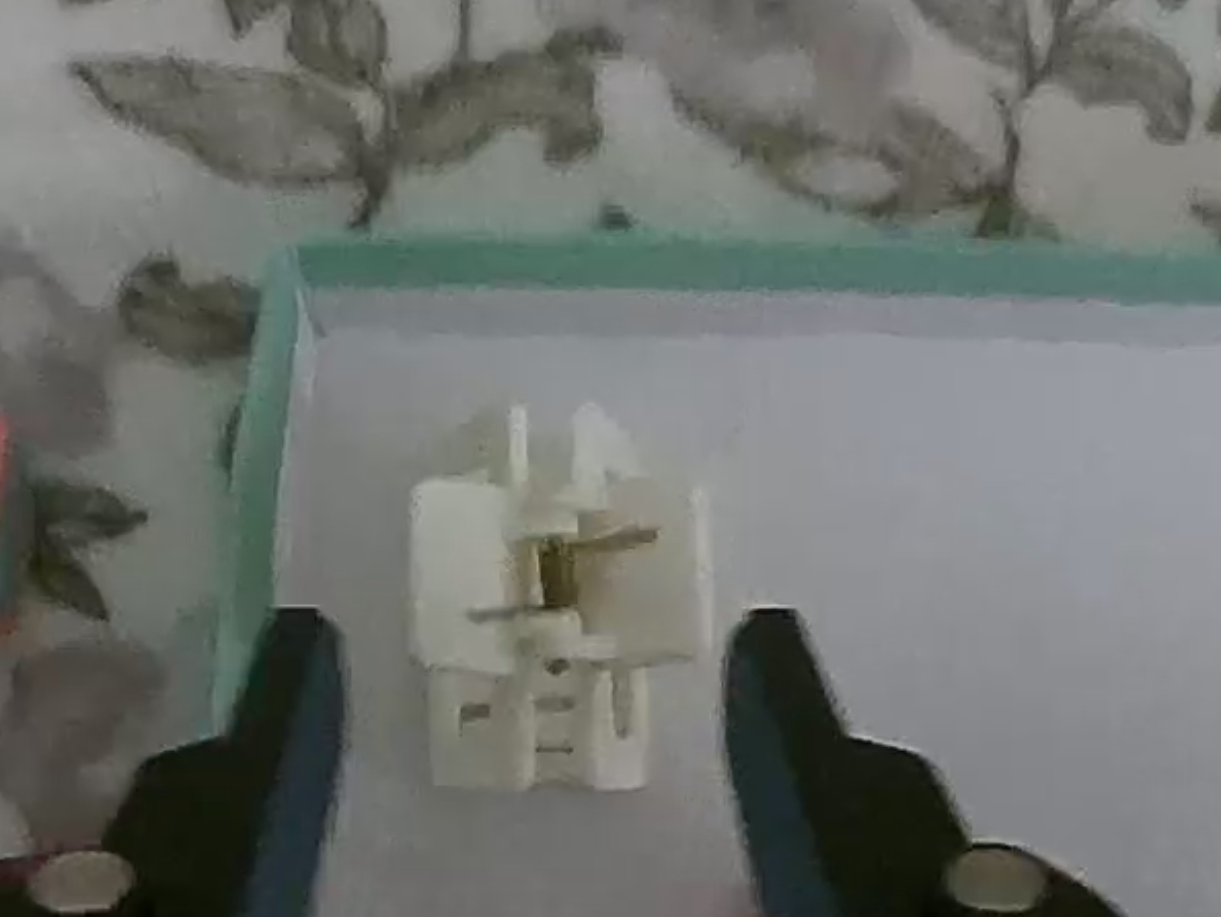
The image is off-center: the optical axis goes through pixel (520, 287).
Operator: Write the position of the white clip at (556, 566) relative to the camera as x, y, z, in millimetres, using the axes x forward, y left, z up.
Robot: 150, -4, -29
